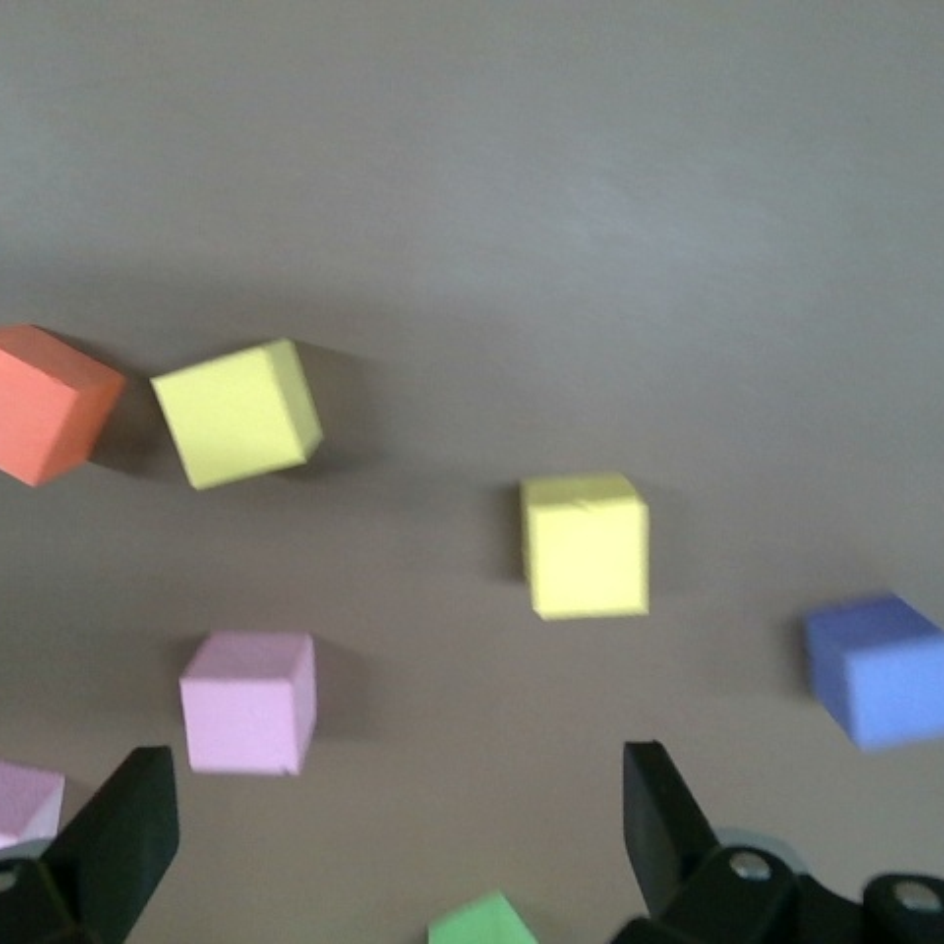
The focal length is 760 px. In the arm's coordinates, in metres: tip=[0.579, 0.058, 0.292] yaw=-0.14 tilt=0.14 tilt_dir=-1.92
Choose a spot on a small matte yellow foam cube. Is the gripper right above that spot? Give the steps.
Small matte yellow foam cube: pixel (238, 412)
Spot straight below the gripper: (442, 449)
Offset right in the picture ~ -0.100 m
Offset up in the picture ~ 0.034 m
Picture right, in the arm's axes = (cos(yaw), sin(yaw)) = (cos(-0.14), sin(-0.14)) = (0.990, -0.140)
Picture up, in the arm's axes = (-sin(yaw), cos(yaw)) = (0.140, 0.990)
Move = offset right * picture right + offset up * picture up = -0.100 * (0.990, -0.140) + 0.034 * (0.140, 0.990) = (-0.094, 0.048) m
Target = tip + move = (0.579, 0.058) + (-0.094, 0.048) = (0.485, 0.106) m
Length of the move = sqrt((-0.094)**2 + 0.048**2) = 0.106 m
Lined up (within 0.02 m)? 0.106 >= 0.02, so no
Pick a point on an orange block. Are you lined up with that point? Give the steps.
Orange block: pixel (24, 402)
Spot straight below the gripper: (442, 449)
Offset right in the picture ~ -0.212 m
Offset up in the picture ~ 0.040 m
Picture right, in the arm's axes = (cos(yaw), sin(yaw)) = (cos(-0.14), sin(-0.14)) = (0.990, -0.140)
Picture up, in the arm's axes = (-sin(yaw), cos(yaw)) = (0.140, 0.990)
Move = offset right * picture right + offset up * picture up = -0.212 * (0.990, -0.140) + 0.040 * (0.140, 0.990) = (-0.204, 0.069) m
Target = tip + move = (0.579, 0.058) + (-0.204, 0.069) = (0.375, 0.127) m
Length of the move = sqrt((-0.204)**2 + 0.069**2) = 0.215 m
Lined up (within 0.02 m)? 0.215 >= 0.02, so no
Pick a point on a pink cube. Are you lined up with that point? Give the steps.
Pink cube: pixel (246, 687)
Spot straight below the gripper: (442, 449)
Offset right in the picture ~ -0.109 m
Offset up in the picture ~ -0.122 m
Picture right, in the arm's axes = (cos(yaw), sin(yaw)) = (cos(-0.14), sin(-0.14)) = (0.990, -0.140)
Picture up, in the arm's axes = (-sin(yaw), cos(yaw)) = (0.140, 0.990)
Move = offset right * picture right + offset up * picture up = -0.109 * (0.990, -0.140) + (-0.122) * (0.140, 0.990) = (-0.125, -0.106) m
Target = tip + move = (0.579, 0.058) + (-0.125, -0.106) = (0.454, -0.048) m
Length of the move = sqrt((-0.125)**2 + (-0.106)**2) = 0.164 m
Lined up (within 0.02 m)? 0.164 >= 0.02, so no
